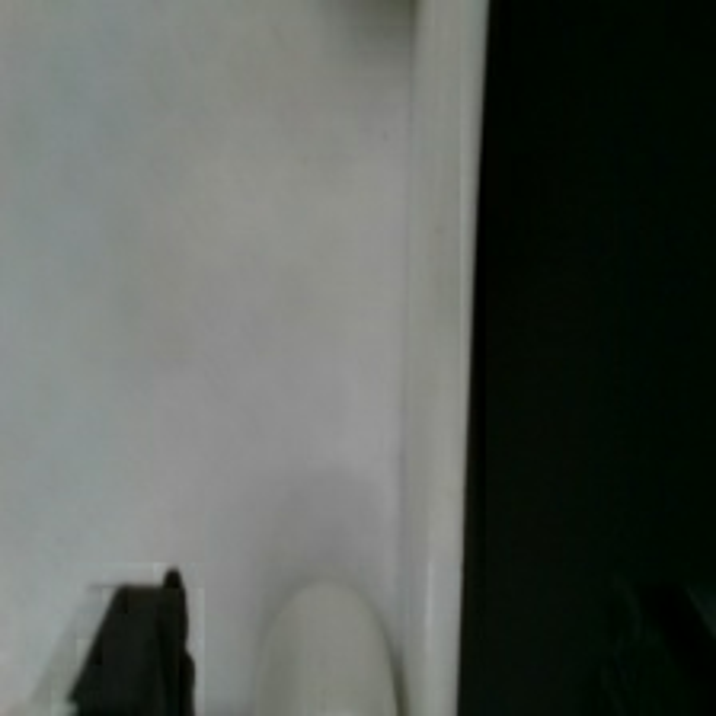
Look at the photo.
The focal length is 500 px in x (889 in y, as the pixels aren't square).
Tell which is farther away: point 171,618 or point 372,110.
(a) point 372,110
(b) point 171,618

a

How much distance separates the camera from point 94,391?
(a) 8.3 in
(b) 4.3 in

b

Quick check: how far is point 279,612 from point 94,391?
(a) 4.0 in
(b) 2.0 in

b

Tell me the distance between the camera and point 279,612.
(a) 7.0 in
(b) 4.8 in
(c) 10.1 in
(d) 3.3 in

b

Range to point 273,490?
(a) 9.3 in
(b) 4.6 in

b

